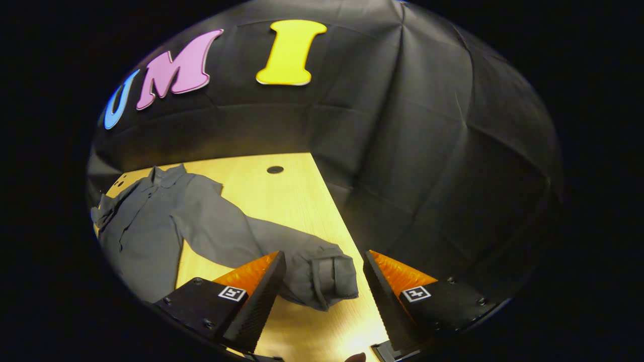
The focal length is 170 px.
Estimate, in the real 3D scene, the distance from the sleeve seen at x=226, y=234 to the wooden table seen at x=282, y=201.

about 14 cm

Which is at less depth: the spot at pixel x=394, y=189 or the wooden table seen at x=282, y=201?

the wooden table seen at x=282, y=201

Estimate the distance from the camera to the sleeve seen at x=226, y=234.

about 22 cm

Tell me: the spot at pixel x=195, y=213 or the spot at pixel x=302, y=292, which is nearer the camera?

the spot at pixel x=302, y=292

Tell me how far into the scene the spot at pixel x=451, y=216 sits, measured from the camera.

about 34 cm

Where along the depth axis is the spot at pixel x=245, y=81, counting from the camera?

about 34 cm

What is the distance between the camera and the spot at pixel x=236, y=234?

about 23 cm

